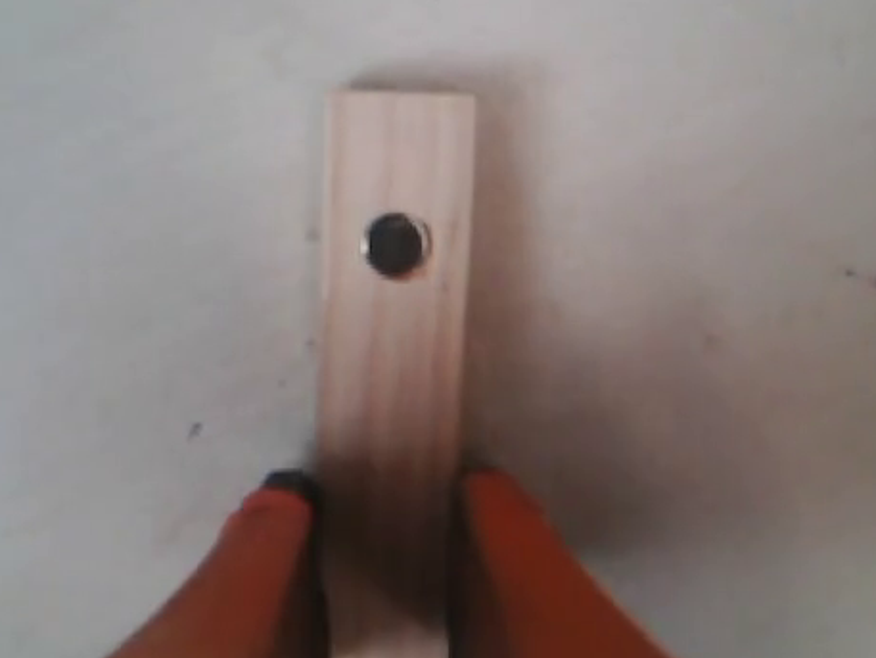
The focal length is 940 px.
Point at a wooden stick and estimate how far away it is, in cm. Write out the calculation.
Pixel: (399, 146)
Endpoints: (316, 439), (459, 445)
Span in the image = √((459 − 316)² + (445 − 439)²) = 143 px
True span ≈ 1.7 cm
Distance from the camera = focal length × true span ÷ span in the image = 940 × 1.7 ÷ 143 = 11.2 cm
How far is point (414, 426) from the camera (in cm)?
11.0
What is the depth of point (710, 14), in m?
0.12
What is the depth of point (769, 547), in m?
0.13
